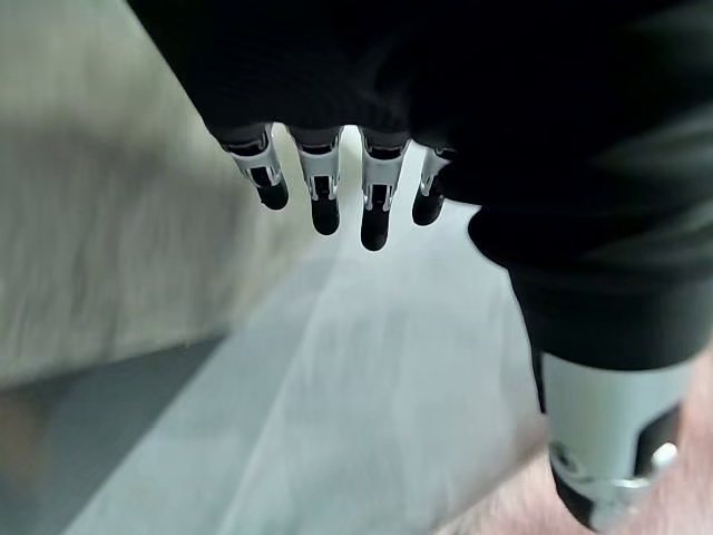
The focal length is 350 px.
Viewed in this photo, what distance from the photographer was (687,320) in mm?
67

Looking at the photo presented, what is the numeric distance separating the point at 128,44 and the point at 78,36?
1.7 centimetres

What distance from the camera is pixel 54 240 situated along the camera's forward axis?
145 millimetres

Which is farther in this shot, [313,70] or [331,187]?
[331,187]

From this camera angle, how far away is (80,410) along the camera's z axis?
196mm

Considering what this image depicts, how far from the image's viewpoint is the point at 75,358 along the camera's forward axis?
0.571 feet

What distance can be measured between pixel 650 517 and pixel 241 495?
1.102ft

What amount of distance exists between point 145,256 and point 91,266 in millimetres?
24

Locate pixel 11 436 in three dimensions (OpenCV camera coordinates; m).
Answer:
(-0.170, 0.072, 0.167)

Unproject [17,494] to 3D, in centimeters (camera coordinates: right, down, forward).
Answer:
(-19.9, 11.9, 19.7)

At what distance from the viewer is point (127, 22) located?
0.137 metres

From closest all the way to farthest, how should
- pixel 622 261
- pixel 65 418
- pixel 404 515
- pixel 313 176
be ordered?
pixel 622 261 → pixel 313 176 → pixel 65 418 → pixel 404 515

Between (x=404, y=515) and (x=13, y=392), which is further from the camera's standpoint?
(x=404, y=515)

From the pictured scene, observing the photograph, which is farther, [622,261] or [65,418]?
[65,418]

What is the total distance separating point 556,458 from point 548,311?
0.211 feet

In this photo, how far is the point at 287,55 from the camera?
0.216 ft

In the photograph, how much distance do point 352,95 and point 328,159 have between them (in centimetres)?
6.9

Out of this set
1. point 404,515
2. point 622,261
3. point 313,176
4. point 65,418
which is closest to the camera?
point 622,261

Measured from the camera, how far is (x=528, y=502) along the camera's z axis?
247 millimetres

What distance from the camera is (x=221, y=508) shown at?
0.358 metres

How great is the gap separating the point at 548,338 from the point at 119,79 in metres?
0.184

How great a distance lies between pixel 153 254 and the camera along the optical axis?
0.183 meters

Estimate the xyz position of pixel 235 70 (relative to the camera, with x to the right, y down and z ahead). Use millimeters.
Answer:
(-26, -45, 72)
